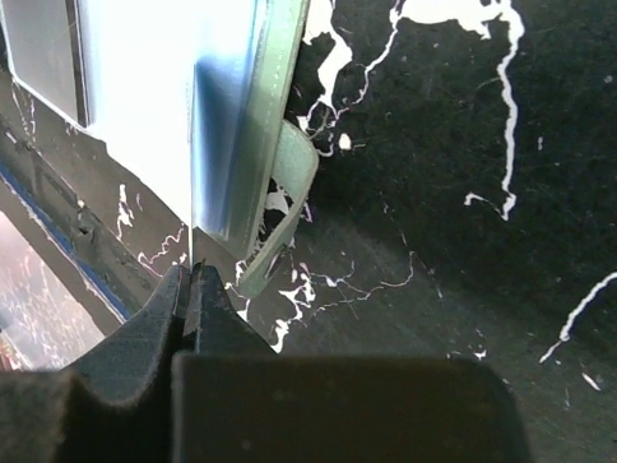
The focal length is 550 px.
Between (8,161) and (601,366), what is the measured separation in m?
0.352

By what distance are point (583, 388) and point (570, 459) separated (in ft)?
0.084

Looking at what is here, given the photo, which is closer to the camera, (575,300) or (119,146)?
(575,300)

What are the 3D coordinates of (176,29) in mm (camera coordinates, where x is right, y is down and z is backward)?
(-38, -58, -154)

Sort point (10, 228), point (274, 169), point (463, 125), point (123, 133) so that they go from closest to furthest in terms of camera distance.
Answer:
1. point (463, 125)
2. point (274, 169)
3. point (123, 133)
4. point (10, 228)

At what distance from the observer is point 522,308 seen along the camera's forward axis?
0.140m

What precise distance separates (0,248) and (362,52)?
1.490 feet

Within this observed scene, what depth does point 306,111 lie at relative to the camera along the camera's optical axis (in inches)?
5.94

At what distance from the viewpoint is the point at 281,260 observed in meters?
0.192

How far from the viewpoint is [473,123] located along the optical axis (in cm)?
12.3

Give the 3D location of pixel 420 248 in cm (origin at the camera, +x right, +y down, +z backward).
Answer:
(2.8, 0.4, -15.0)

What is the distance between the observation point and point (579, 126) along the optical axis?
0.363ft

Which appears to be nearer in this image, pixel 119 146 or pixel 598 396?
pixel 598 396

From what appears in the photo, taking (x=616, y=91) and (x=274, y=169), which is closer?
(x=616, y=91)

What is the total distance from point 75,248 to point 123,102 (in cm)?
16.4

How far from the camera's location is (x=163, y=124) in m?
0.180

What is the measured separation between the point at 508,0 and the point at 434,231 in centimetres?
5.8

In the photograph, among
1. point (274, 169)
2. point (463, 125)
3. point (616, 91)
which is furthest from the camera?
point (274, 169)

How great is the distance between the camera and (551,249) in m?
0.127

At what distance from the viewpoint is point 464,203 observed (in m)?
0.135

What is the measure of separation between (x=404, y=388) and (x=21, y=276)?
51.7cm

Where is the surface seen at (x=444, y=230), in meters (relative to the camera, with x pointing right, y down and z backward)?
(0.033, 0.000, -0.143)

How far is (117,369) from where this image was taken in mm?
74
